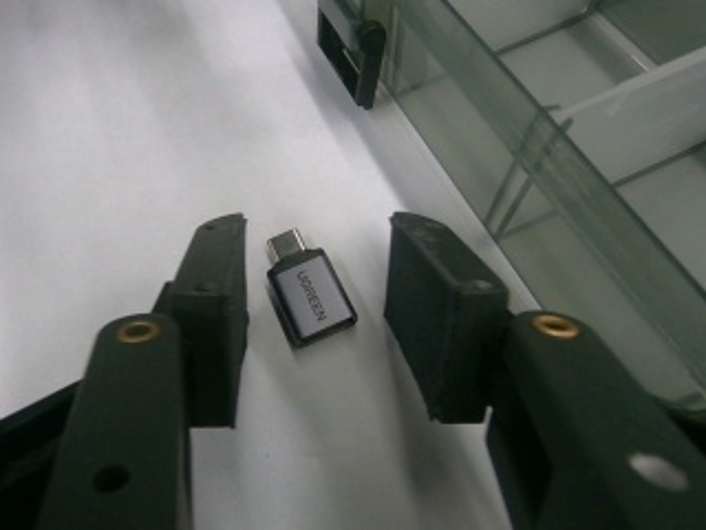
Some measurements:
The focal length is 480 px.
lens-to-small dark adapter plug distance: 10 centimetres
